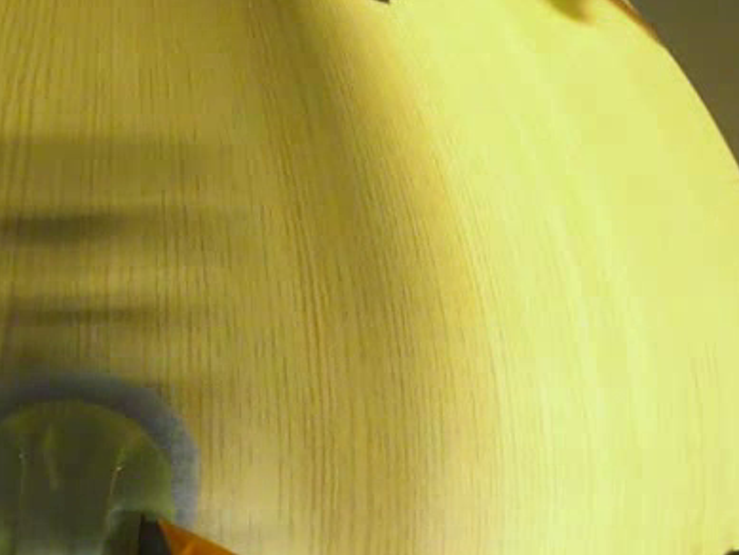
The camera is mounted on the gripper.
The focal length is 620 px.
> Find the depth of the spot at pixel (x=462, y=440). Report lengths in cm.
About 21.8 cm
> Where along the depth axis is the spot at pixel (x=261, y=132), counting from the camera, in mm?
About 233 mm
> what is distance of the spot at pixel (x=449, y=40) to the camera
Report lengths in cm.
About 30.1 cm
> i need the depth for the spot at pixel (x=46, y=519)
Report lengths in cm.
About 13.1 cm
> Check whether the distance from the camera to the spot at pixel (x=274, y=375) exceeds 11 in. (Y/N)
N
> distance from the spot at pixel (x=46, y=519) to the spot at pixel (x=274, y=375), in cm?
About 8.9 cm
